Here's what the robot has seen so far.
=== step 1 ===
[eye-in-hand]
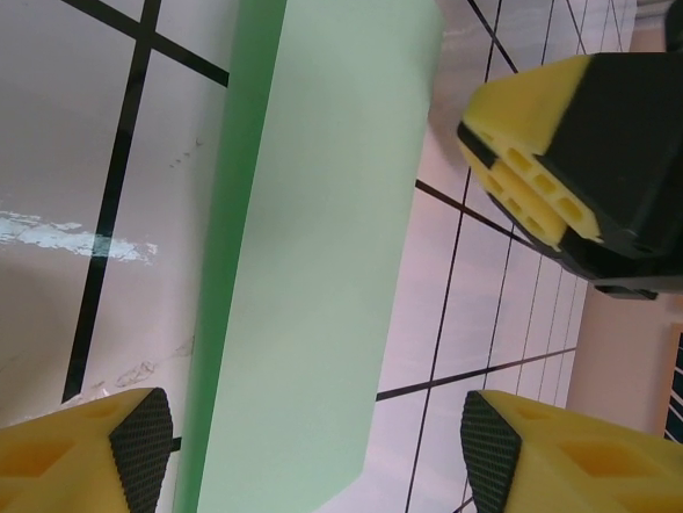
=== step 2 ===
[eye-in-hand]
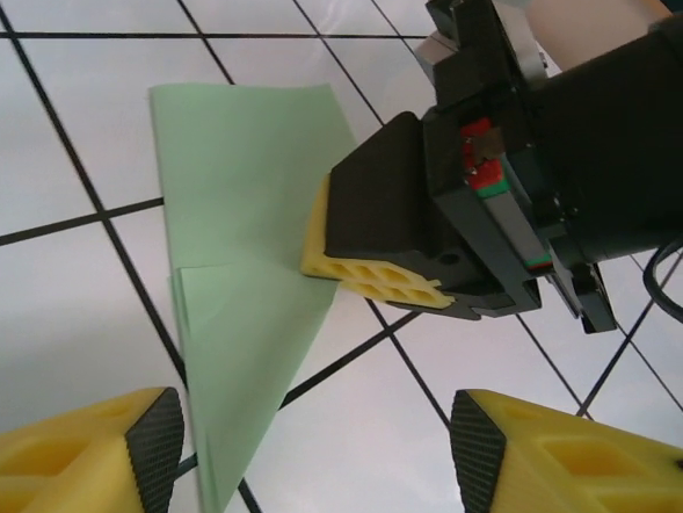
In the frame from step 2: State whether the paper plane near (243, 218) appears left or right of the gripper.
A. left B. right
A
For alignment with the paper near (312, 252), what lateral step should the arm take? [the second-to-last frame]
0.001m left
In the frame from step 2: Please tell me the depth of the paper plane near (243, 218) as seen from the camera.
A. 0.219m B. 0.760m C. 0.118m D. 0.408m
A
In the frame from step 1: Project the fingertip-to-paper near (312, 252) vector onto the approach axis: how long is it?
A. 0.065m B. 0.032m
A
